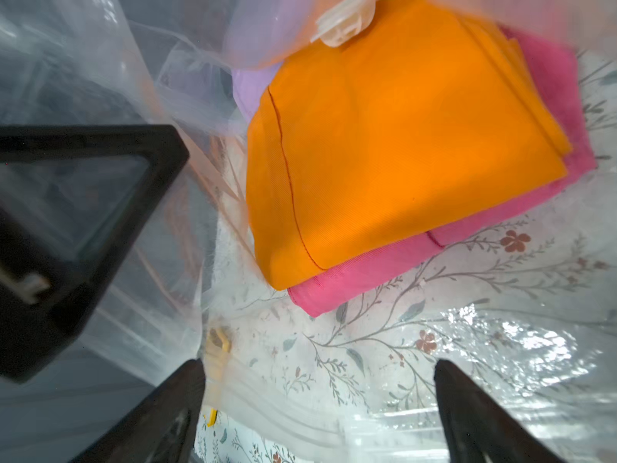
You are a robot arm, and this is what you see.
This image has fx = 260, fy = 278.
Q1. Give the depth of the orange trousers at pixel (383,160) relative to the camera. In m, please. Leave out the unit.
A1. 0.153

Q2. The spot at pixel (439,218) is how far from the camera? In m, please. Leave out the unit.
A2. 0.139

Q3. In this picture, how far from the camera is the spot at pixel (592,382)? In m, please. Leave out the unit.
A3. 0.120

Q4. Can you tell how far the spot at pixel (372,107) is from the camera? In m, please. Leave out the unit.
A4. 0.162

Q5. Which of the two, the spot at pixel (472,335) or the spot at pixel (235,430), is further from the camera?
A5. spot at pixel (235,430)

